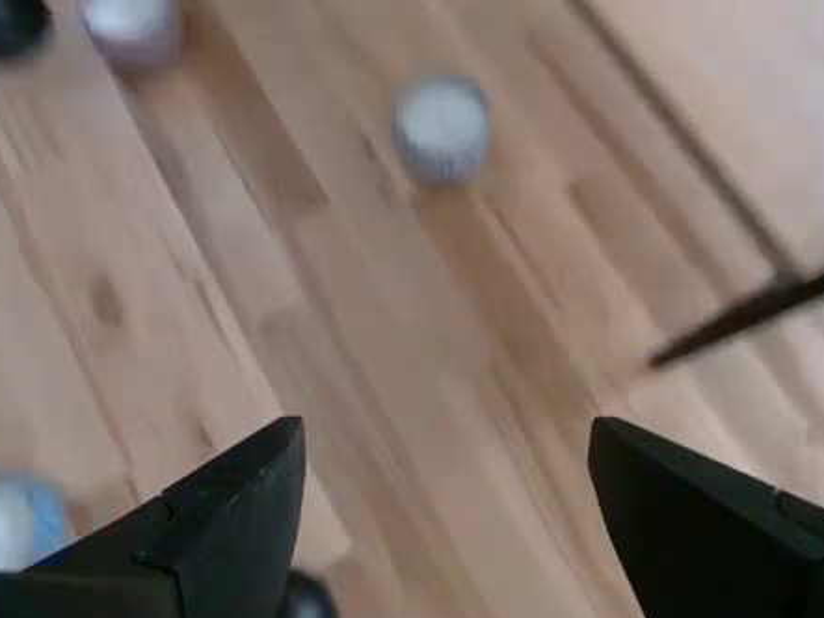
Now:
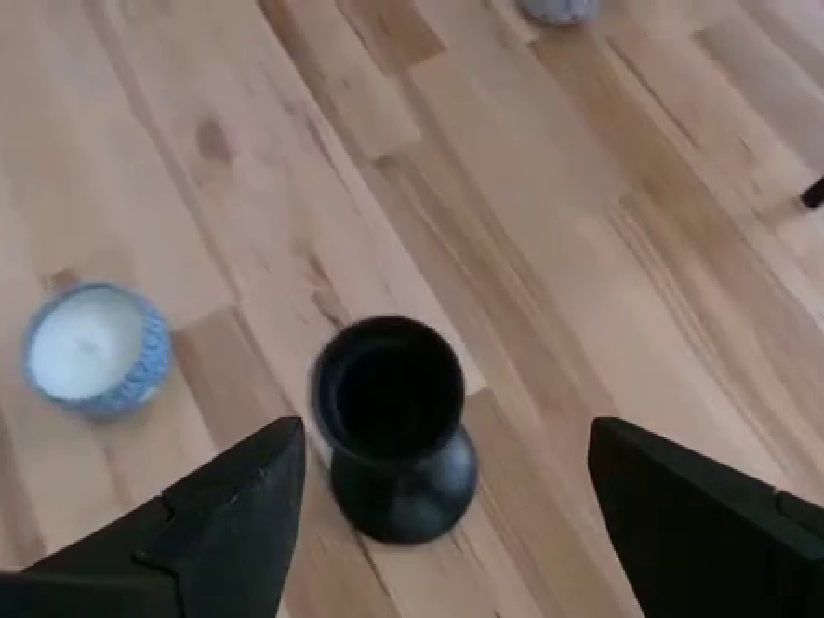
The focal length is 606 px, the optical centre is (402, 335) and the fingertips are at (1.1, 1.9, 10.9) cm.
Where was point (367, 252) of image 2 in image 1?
[249, 418]
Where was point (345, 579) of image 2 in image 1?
out of view
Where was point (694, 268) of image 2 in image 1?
[547, 433]
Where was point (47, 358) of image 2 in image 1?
out of view
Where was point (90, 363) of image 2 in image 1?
out of view
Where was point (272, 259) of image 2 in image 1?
[161, 426]
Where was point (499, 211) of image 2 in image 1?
[372, 377]
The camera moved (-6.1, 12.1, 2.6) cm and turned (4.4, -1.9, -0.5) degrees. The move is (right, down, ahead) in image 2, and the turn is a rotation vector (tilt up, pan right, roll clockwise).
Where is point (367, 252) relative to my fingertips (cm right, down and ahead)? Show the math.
Match in image 1: (249, 418)
Lens distortion: small
Without the rotation = (249, 418) rotated by (-4.4, 1.9, 0.5) degrees = (267, 464)
Disparity in y = 464 - 252 = 212 px
Pixels from centre = 464 - 335 = 129 px
Depth = (focal length * move down - pixels from centre * move ahead) / disparity = (606 * 12.1 - 129 * 2.6) / 212 = (7332.6 - 335.4) / 212 = 6997.2 / 212 = 33.0 cm
Right of the camera = (x - centre x) * depth / focal length = (367 - 402) * 33.0 / 606 = -1.9 cm
Down from the camera = (y - centre y) * depth / focal length = (252 - 335) * 33.0 / 606 = -4.5 cm
Offset = (right, down, depth) - fingertips = (-1.9, -4.5, 33.0) - (1.1, 1.9, 10.9) = (-3.0, -6.4, 22.1) cm
Between the fingers? no
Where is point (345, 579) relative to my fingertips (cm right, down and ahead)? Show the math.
Match in image 1: out of view, so can't triangulate
Depth: about 27.4 cm
Right of the camera = (x - centre x) * depth / focal length = (345 - 402) * 27.4 / 606 = -2.6 cm
Down from the camera = (y - centre y) * depth / focal length = (579 - 335) * 27.4 / 606 = 11.0 cm
Offset = (right, down, depth) - fingertips = (-2.6, 11.0, 27.4) - (1.1, 1.9, 10.9) = (-3.7, 9.1, 16.5) cm
Between the fingers? no
